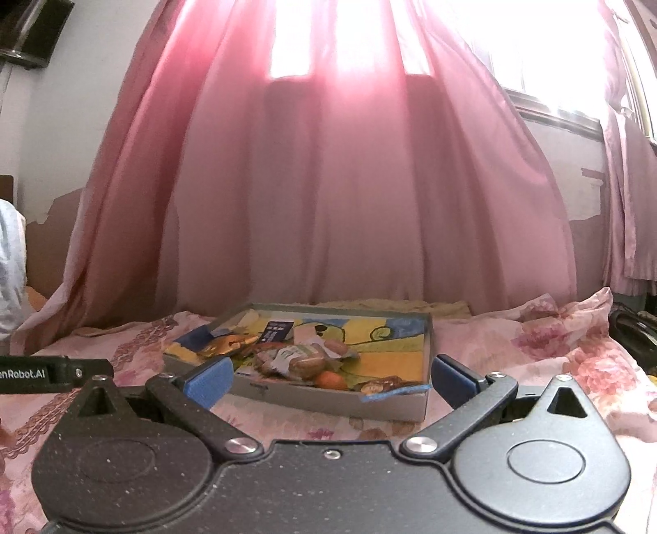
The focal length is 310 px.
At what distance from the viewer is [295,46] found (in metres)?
0.56

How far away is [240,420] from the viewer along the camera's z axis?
1.001 ft

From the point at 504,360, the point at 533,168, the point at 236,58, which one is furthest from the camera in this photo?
the point at 236,58

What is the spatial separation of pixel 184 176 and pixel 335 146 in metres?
0.30

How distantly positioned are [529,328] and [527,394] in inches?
16.32

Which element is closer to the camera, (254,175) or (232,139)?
(232,139)

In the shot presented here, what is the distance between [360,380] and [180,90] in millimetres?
653

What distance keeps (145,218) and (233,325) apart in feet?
1.02

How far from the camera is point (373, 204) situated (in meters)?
0.59

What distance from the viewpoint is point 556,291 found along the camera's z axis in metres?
0.42

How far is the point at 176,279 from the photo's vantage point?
61.3 cm

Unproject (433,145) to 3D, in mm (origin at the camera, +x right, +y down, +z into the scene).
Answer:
(213, -288, 572)

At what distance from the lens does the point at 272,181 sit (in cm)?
62.7

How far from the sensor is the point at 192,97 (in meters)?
0.53

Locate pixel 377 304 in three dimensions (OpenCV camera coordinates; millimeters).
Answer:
(97, 46, 649)

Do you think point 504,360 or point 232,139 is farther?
point 232,139

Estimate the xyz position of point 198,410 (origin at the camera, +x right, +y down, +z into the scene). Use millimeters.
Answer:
(-34, 32, 67)

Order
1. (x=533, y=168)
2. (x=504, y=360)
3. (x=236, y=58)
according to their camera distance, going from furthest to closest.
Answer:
(x=236, y=58)
(x=533, y=168)
(x=504, y=360)

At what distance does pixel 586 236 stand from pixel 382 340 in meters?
0.61

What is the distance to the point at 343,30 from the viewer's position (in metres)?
0.49

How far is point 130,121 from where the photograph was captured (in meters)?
0.43

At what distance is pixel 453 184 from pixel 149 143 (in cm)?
63.5
